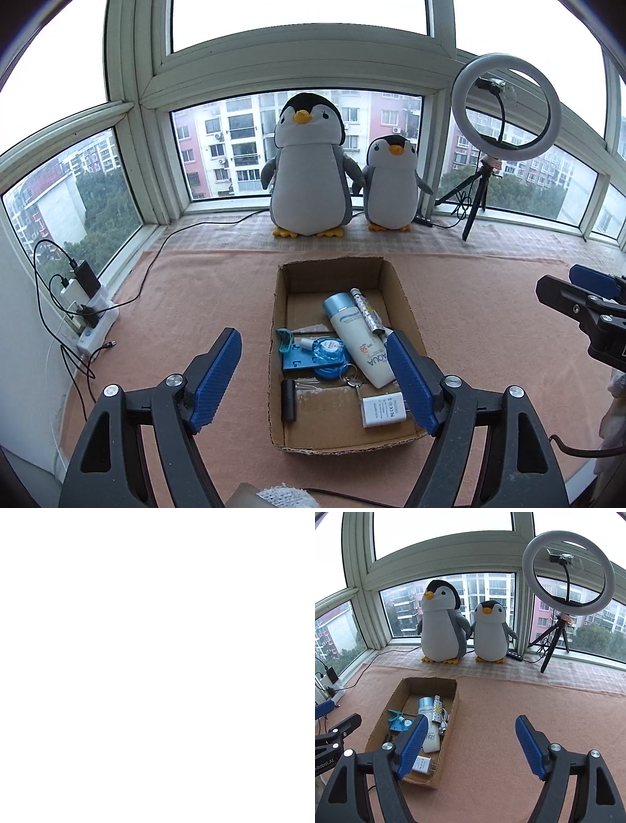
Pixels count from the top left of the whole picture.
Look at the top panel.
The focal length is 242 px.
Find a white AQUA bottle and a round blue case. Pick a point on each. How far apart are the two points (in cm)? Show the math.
White AQUA bottle: pixel (358, 340), depth ≈ 29.1 cm
Round blue case: pixel (331, 373), depth ≈ 27.5 cm
Gap in the image plane ≈ 5.0 cm
Depth gap = 29.1 - 27.5 = 1.6 cm
Distance = √(gap in the image plane² + depth gap²) = √(5.0² + 1.6²) = 5.2 cm
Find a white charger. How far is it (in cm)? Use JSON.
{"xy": [383, 411], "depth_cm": 22.2}
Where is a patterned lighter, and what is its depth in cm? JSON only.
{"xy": [366, 313], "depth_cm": 31.7}
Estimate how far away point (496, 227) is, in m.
0.55
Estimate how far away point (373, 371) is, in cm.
26.6
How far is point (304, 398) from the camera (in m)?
0.26
